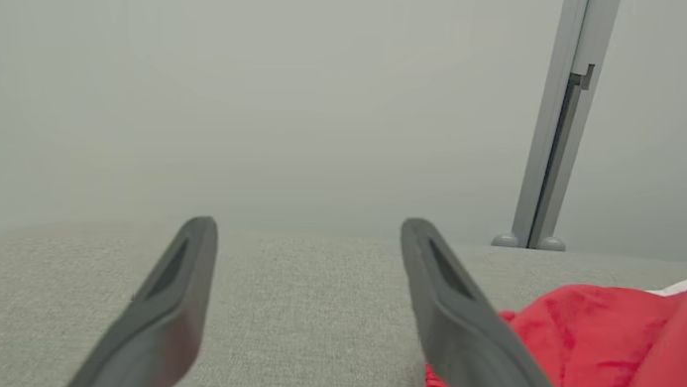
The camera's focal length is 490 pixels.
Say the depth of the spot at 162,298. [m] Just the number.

0.078

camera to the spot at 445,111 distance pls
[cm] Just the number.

70.7

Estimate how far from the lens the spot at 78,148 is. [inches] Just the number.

30.3

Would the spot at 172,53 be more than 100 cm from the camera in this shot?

no

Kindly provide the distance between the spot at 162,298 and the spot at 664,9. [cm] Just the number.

76.1

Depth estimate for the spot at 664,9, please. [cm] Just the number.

63.8

